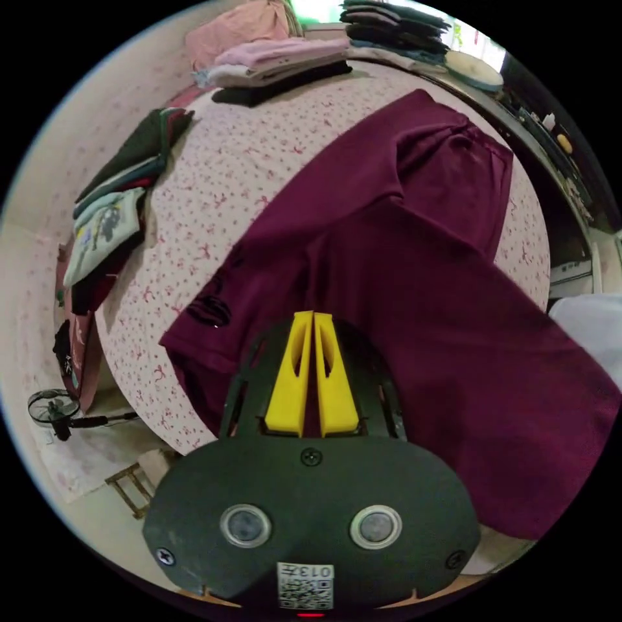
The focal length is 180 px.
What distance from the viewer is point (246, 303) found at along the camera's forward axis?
22.5 cm

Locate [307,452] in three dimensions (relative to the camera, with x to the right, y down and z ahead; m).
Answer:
(-0.002, 0.043, 0.047)

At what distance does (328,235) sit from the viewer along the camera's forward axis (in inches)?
8.36

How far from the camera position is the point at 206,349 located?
0.740 ft

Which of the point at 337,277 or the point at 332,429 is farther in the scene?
the point at 337,277

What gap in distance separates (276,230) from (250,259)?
50mm

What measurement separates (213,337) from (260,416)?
20.2 cm

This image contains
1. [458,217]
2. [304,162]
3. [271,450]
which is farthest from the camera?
[304,162]

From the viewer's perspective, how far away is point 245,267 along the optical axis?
0.742 feet

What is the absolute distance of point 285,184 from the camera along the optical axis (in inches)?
9.09

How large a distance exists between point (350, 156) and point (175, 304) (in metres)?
0.375

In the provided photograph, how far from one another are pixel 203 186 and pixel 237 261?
222 mm

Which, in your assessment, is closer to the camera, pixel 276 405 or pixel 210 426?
pixel 276 405

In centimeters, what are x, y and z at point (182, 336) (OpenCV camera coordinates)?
(-18.6, 3.1, 22.0)

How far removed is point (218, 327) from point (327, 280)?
158 mm

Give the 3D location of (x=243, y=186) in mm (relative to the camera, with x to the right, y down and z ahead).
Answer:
(-118, -219, 253)

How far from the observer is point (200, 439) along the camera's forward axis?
241 mm

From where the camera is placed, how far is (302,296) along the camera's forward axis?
213mm

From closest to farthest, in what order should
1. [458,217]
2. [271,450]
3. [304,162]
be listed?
[271,450], [458,217], [304,162]

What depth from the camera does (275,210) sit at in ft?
0.738

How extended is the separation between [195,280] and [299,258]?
178 mm

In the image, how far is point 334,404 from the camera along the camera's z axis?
0.067 metres

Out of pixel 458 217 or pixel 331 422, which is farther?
pixel 458 217
